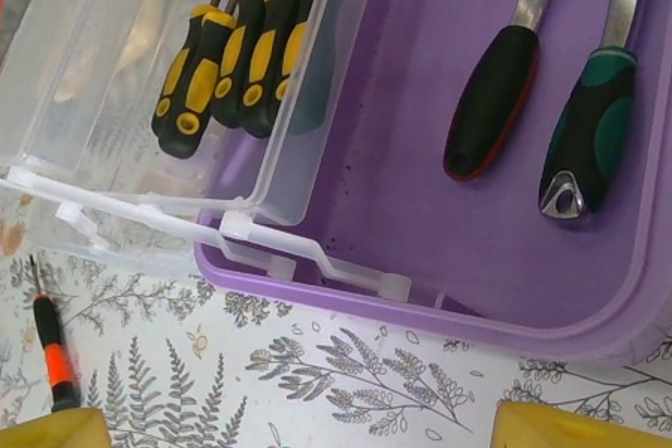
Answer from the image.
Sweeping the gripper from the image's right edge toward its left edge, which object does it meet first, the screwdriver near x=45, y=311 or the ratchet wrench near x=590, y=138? The ratchet wrench
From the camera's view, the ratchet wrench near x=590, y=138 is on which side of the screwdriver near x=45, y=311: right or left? Right
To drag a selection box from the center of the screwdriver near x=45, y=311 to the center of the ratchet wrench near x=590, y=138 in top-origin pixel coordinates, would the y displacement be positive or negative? Negative
